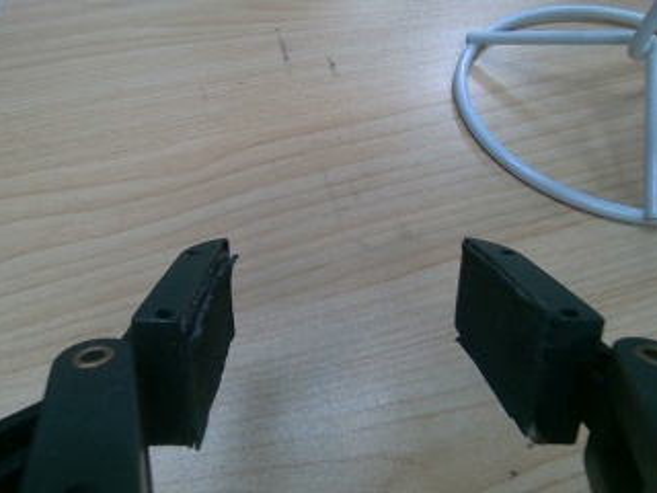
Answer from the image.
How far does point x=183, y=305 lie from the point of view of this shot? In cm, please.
Approx. 7.1 cm
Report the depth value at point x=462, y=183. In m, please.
Approx. 0.178 m
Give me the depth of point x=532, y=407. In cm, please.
Approx. 7.9 cm
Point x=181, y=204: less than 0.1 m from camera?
Nope
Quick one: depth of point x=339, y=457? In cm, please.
Approx. 12.4 cm
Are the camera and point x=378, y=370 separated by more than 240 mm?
Nope
